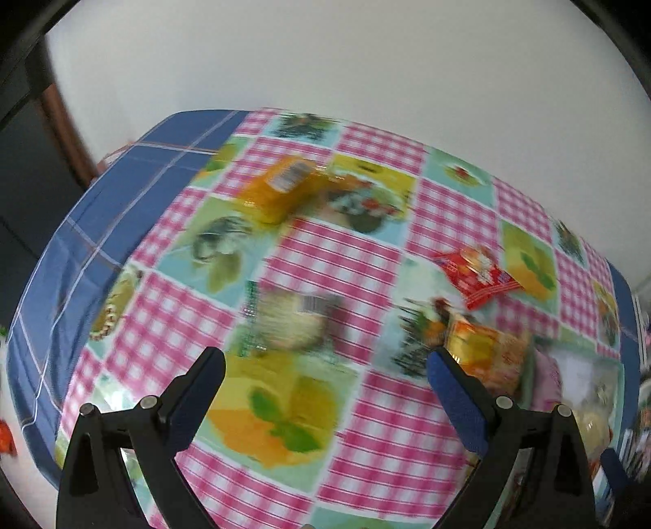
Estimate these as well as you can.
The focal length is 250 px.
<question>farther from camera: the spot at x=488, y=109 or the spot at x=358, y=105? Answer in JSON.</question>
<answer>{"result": "spot at x=358, y=105"}</answer>
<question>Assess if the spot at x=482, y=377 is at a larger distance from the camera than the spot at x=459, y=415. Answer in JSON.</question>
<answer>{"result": true}</answer>
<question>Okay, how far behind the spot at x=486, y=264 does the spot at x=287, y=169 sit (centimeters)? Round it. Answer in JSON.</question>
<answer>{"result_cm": 4}</answer>
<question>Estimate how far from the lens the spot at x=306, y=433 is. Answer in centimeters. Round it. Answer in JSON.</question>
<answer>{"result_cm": 17}</answer>
